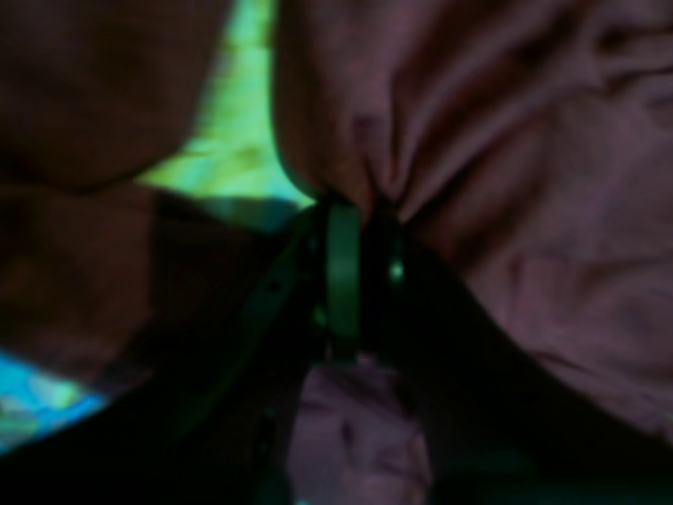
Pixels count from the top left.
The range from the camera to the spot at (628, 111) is 113 millimeters.
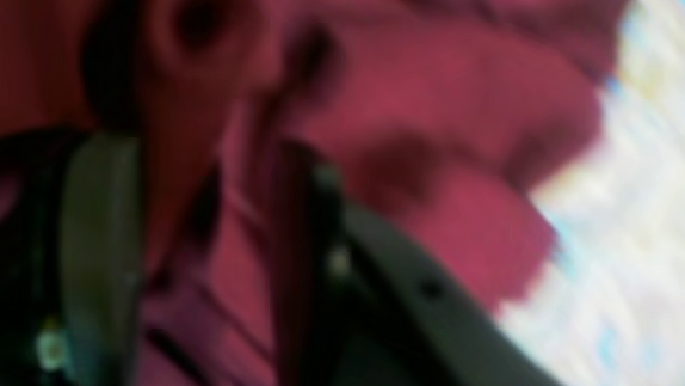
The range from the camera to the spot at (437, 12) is 175 millimeters.
